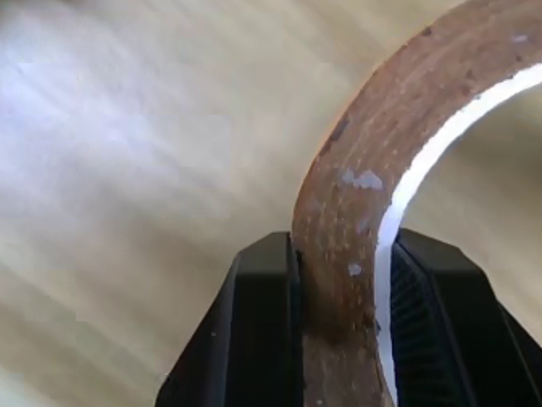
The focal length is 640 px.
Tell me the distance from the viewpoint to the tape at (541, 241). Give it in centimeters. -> 14.8 cm
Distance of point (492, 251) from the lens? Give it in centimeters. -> 14.6 cm
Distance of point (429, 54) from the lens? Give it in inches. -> 3.6 in
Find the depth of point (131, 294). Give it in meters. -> 0.140 m
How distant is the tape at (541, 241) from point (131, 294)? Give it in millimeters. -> 94 mm
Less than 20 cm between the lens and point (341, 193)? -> yep
